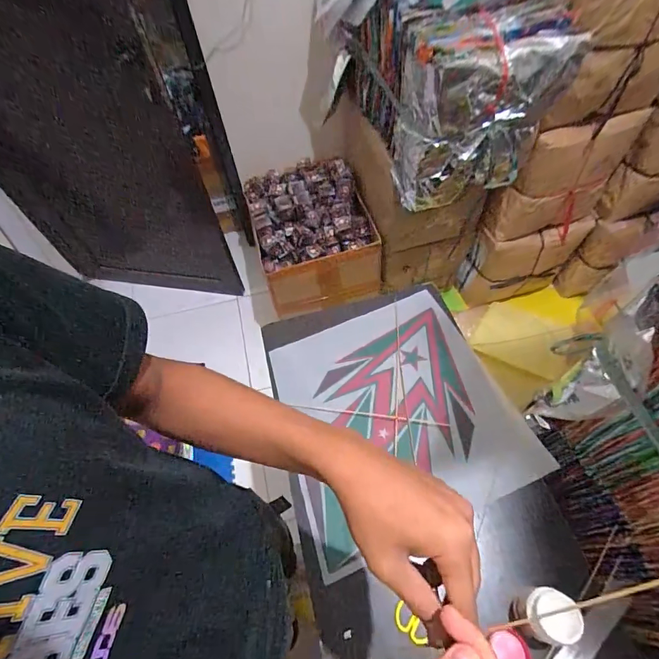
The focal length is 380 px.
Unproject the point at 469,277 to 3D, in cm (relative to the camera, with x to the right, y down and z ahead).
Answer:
(59.9, -22.3, 163.2)

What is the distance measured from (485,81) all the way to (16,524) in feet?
3.38

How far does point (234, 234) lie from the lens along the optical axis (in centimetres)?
206.5

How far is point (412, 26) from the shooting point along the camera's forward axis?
0.87 metres

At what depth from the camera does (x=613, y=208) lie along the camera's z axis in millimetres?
1412

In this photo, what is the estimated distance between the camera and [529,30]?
861mm

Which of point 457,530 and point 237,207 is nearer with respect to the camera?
point 457,530

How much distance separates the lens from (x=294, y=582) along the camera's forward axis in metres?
0.56

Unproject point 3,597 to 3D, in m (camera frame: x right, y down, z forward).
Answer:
(-0.139, 0.114, 0.162)

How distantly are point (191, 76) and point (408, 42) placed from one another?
88.1cm

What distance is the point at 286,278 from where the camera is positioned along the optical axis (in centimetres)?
139.1

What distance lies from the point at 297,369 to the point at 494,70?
768 millimetres

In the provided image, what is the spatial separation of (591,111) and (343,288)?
89.3 centimetres

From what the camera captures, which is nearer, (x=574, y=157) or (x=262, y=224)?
(x=574, y=157)

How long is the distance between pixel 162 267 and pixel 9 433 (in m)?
1.65

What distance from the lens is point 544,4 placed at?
858 millimetres

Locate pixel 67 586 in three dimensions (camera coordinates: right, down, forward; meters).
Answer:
(-0.127, 0.124, 0.185)

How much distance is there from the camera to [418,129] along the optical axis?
0.95m

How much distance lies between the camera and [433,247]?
145.5 centimetres

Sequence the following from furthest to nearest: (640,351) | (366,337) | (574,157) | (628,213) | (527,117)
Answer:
(628,213) > (574,157) > (527,117) > (366,337) > (640,351)

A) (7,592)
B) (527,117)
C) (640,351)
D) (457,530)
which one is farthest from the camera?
(527,117)

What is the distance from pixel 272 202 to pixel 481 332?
983 mm

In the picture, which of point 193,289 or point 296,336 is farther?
point 193,289
